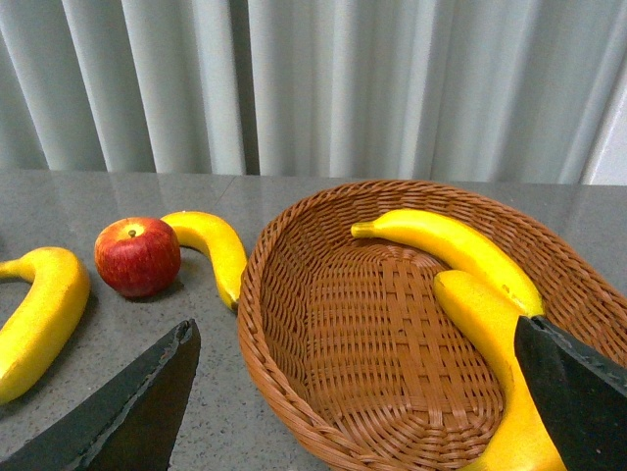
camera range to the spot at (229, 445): 236 millimetres
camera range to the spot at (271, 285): 296 millimetres
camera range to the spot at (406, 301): 335 millimetres
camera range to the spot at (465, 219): 394 millimetres
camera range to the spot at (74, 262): 346 millimetres
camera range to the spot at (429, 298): 340 millimetres
